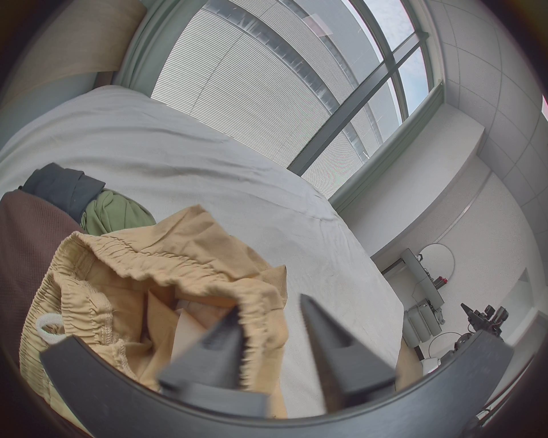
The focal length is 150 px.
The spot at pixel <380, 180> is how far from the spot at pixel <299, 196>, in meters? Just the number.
1.679
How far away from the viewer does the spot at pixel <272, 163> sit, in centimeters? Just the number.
107.1
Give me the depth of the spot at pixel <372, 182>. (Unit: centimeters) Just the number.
178.6
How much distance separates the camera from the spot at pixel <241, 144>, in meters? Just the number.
0.911
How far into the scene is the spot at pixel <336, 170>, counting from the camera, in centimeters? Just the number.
162.2
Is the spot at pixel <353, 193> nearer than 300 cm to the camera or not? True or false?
true
